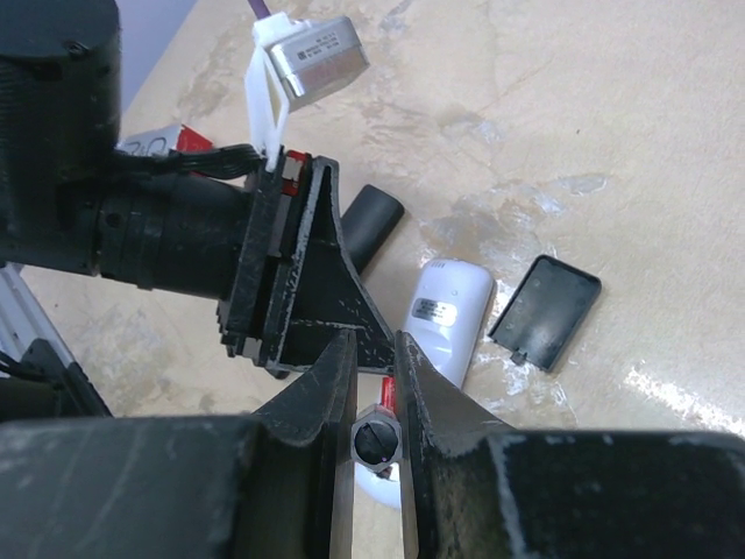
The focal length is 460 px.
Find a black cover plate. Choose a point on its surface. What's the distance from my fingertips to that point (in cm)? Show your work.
Where the fingertips would meet: pixel (377, 341), depth ≈ 14.9 cm
Black cover plate: pixel (544, 313), depth ≈ 24.8 cm
Ahead = object depth − fingertip depth = 24.8 − 14.9 = 9.9 cm
Right of the fingertips ≈ 8.9 cm
Down from the fingertips ≈ -0.3 cm
Straight-line distance = √(ahead² + right² + down²) = √(9.9² + 8.9² + (-0.3)²) = 13.3 cm
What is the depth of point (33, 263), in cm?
18.6
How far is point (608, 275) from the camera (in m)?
0.243
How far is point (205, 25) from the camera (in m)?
0.553
